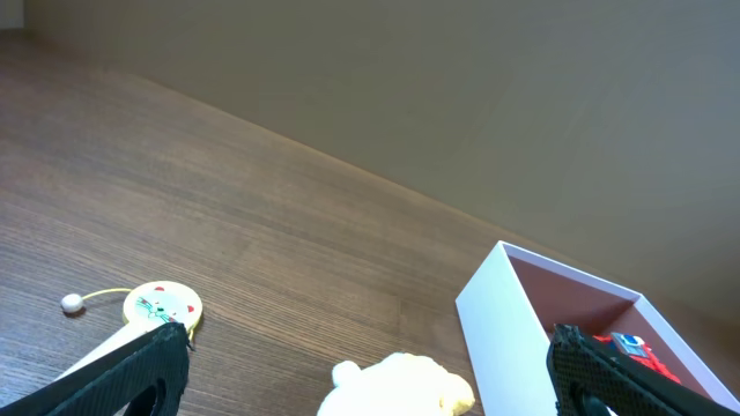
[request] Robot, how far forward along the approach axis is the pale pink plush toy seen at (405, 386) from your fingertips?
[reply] 0.075m.
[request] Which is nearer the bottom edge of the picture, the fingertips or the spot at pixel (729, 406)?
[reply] The spot at pixel (729, 406).
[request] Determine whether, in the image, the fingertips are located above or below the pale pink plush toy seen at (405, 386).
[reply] Above.
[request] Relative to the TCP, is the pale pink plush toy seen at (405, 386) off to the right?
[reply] Yes.
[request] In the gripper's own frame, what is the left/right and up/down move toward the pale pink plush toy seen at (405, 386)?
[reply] 0.019m to the right / 0.111m down.
